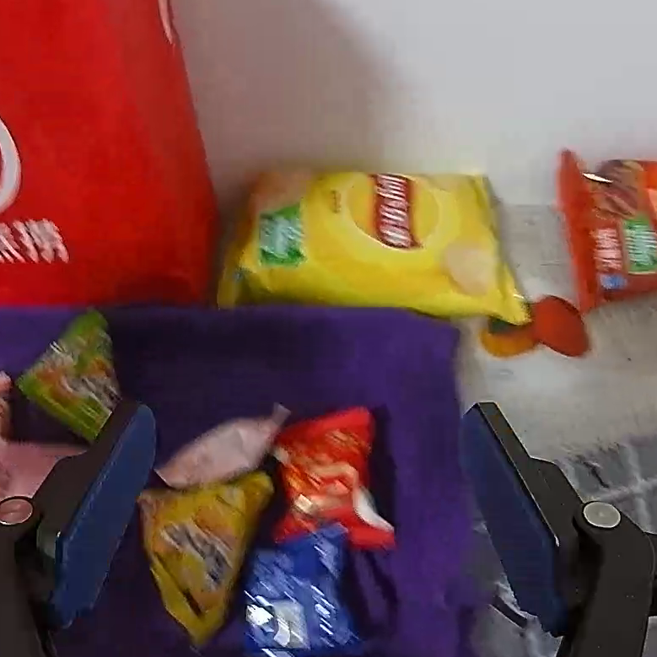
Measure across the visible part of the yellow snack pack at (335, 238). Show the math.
Physical span ≈ 16.9 cm
Edges: (238, 233), (500, 249)
Apparent span = sqrt((500 - 238)^2 + (249 - 233)^2) = 262 px
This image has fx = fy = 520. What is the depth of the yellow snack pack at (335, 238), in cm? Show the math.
Depth = focal length * physical span / apparent span = 520 * 16.9 / 262 = 33.5 cm
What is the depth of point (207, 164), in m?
0.359
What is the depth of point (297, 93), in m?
0.324
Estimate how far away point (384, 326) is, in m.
0.283
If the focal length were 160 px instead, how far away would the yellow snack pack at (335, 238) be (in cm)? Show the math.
Depth = focal length * physical span / apparent span = 160 * 16.9 / 262 = 10.3 cm
